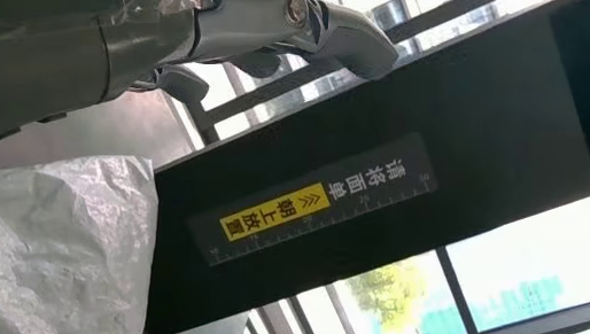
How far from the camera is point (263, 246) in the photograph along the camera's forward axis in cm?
39.7

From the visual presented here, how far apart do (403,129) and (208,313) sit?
0.224 m

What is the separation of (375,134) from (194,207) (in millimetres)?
153

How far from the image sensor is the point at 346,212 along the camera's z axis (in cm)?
38.3

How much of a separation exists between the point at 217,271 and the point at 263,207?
2.79 inches

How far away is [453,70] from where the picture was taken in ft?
1.150

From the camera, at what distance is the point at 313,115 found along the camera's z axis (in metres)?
0.368

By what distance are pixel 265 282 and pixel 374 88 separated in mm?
178

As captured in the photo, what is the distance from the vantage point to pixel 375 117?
36.3 cm

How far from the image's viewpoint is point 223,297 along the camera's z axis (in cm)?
41.3

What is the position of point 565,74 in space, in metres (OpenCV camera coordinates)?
(0.178, -0.061, 0.343)

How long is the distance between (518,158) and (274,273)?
202 millimetres

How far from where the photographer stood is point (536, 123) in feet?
1.156

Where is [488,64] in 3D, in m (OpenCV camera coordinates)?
(0.130, -0.068, 0.347)

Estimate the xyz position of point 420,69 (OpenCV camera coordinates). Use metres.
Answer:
(0.086, -0.067, 0.353)

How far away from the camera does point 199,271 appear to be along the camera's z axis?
0.408 metres

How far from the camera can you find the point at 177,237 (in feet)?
1.321

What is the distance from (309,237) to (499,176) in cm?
14.6
